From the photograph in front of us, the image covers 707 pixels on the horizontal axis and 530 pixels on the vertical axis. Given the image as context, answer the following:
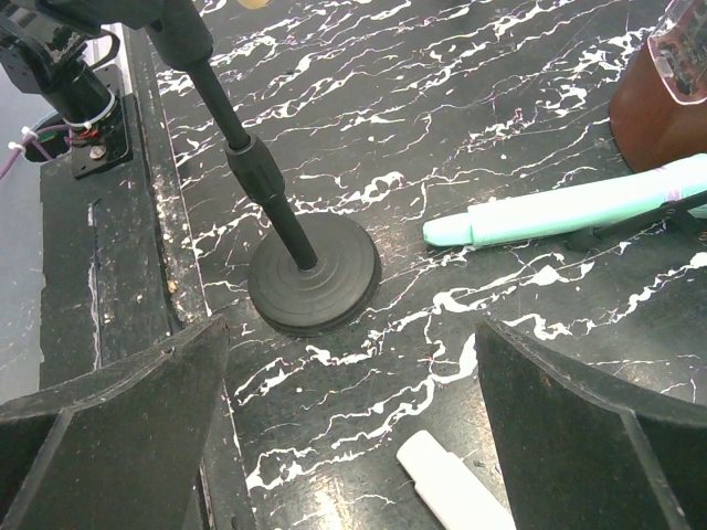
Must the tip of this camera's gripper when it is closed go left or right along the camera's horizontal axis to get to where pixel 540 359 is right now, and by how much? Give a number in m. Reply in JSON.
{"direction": "right", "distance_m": 0.045}

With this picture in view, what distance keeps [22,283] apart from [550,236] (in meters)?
0.490

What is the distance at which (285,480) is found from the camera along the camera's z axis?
28.6cm

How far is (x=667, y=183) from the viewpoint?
29.5 centimetres

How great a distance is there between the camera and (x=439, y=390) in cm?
29.5

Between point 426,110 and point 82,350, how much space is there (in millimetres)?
386

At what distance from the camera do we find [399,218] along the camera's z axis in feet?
1.221

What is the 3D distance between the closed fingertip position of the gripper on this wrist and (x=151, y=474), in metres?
0.074

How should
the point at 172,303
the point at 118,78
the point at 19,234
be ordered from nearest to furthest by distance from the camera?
the point at 172,303 → the point at 19,234 → the point at 118,78

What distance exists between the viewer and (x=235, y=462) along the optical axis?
11.86 inches

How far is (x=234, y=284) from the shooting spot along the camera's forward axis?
37.3 centimetres

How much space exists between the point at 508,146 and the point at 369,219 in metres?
0.142

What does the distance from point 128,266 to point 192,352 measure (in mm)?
340

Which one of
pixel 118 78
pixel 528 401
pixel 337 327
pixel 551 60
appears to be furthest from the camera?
pixel 118 78

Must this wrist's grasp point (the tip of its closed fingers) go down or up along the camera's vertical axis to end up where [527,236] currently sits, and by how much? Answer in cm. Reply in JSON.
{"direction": "up", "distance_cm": 4.4}

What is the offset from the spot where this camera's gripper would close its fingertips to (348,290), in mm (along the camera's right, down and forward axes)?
(-3, -3, 181)

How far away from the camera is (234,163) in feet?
0.774

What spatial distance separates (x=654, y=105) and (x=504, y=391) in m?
0.308

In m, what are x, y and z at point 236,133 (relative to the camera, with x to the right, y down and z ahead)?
(-0.061, -0.071, 0.226)

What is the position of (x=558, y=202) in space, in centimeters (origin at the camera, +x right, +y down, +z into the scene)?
(14.8, -4.8, 31.2)

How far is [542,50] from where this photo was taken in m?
0.439

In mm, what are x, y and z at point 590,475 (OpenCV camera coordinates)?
(42, 37, 76)

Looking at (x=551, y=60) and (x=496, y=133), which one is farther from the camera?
(x=551, y=60)

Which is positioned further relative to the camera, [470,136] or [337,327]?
[470,136]

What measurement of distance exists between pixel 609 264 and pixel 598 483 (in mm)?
284

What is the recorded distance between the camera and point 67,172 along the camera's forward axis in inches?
19.51

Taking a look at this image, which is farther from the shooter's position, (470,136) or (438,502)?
(470,136)
